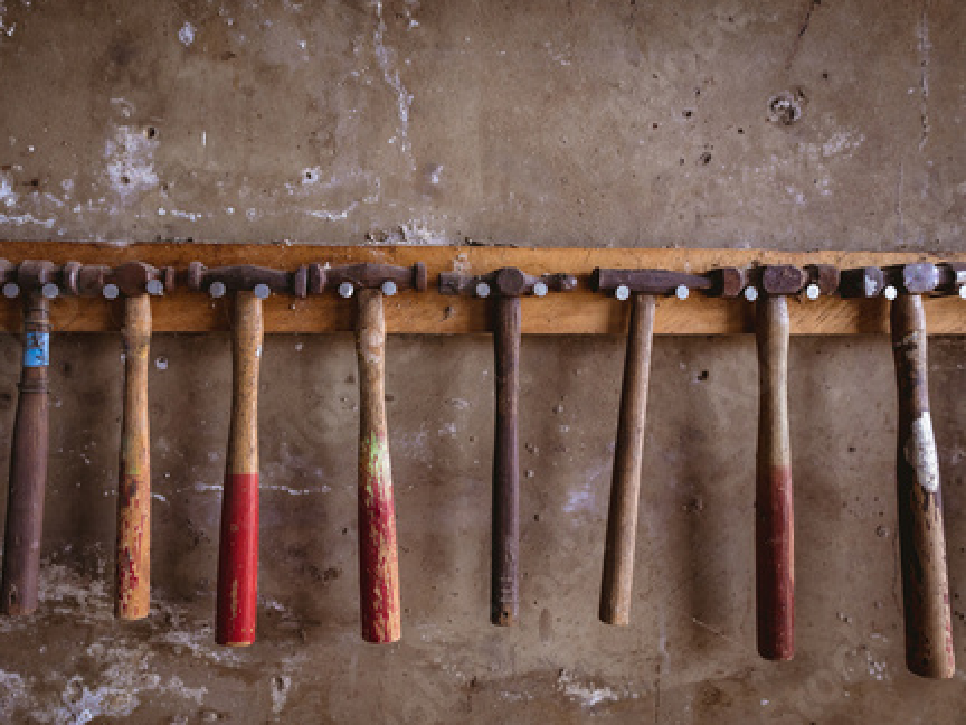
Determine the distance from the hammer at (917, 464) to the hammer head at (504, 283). The hammer head at (504, 283) lies at a distance from the hammer at (917, 464) of about 376 mm.
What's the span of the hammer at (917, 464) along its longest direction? End to end, the hammer at (917, 464) spans about 340 mm.
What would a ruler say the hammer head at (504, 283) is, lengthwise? Tip to tip, the hammer head at (504, 283) measures about 114 mm.
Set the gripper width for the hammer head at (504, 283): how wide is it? The span of the hammer head at (504, 283) from edge to edge is 24 mm.
